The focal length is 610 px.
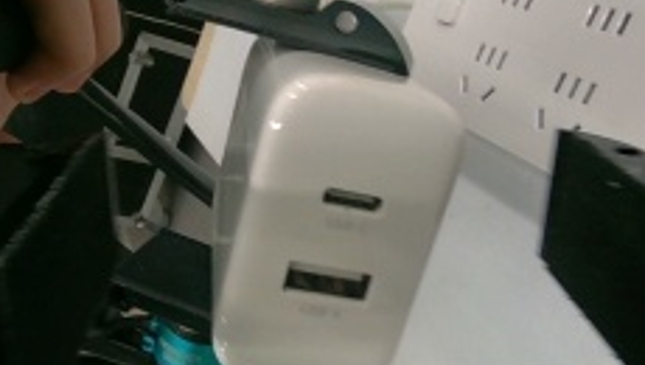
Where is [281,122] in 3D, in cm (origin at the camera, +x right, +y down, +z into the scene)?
(-0.4, -0.6, 6.4)

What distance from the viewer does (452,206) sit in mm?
293

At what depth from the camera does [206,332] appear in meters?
0.093

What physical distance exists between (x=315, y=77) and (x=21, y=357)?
54mm

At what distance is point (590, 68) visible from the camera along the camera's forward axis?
8.45 inches

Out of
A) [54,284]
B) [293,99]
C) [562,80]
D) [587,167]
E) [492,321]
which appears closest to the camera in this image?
[293,99]

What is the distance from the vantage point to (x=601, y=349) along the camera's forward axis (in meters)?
0.227

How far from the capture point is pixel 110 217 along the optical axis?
0.105 m

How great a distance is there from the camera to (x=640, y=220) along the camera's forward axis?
0.099m

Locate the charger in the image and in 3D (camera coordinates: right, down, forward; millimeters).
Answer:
(332, 217), at (1, 4, 69)

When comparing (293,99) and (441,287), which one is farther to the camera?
(441,287)

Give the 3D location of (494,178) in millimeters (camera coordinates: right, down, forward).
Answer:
(75, -2, 276)

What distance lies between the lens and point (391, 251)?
0.072m

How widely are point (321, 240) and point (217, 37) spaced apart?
0.518 metres

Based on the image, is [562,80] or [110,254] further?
[562,80]

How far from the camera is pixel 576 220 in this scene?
0.117 meters

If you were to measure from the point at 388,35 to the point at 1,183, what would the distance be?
0.245 ft
